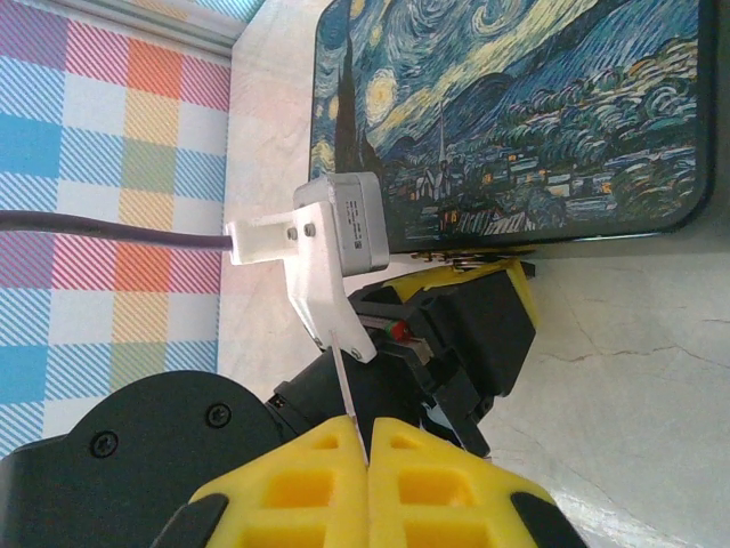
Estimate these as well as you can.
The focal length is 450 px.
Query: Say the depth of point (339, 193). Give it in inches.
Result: 7.1 in.
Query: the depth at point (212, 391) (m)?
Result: 0.119 m.
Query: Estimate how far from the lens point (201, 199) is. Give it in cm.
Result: 82.8 cm.
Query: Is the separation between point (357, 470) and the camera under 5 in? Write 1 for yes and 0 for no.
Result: 1
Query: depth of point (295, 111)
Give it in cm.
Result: 55.5 cm.
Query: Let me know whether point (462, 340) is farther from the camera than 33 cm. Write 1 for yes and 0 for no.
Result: 0
